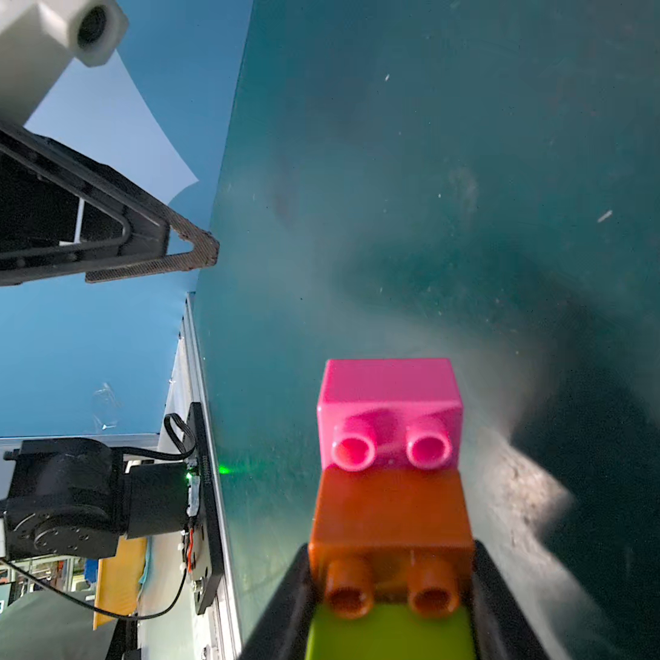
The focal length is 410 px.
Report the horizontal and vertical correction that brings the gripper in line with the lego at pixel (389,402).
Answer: 0.3 centimetres left / 3.9 centimetres up
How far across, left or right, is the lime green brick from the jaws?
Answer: 0.3 centimetres left
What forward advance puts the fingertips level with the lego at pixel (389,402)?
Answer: 1.3 centimetres
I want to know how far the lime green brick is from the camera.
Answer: 7.2 centimetres
